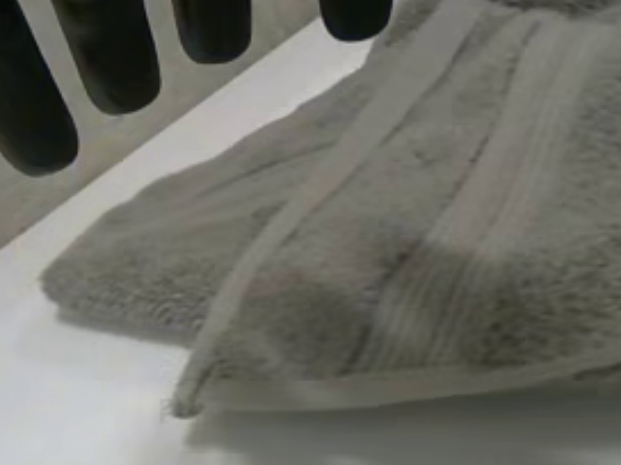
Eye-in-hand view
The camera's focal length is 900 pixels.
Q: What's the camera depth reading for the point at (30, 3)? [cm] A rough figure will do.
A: 61
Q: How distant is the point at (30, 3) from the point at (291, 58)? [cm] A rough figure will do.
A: 17
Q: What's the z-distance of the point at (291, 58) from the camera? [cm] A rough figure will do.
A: 63
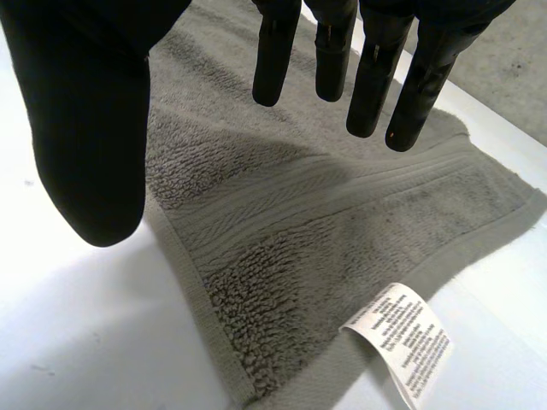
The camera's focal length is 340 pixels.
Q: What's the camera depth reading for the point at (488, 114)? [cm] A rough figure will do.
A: 58
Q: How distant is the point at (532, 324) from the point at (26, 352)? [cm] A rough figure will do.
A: 27
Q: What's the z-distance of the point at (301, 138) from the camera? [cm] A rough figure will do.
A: 25
